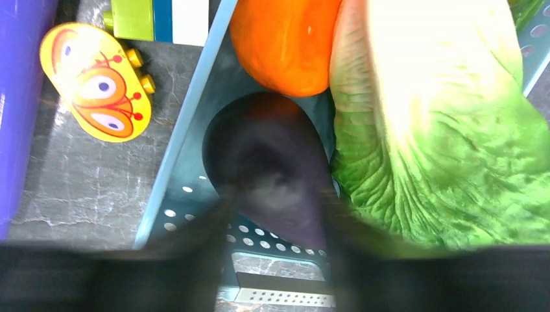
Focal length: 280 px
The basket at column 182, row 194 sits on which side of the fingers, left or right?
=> left
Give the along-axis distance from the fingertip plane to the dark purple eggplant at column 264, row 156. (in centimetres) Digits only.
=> 1.8
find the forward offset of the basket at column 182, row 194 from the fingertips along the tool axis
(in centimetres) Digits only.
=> 3.6
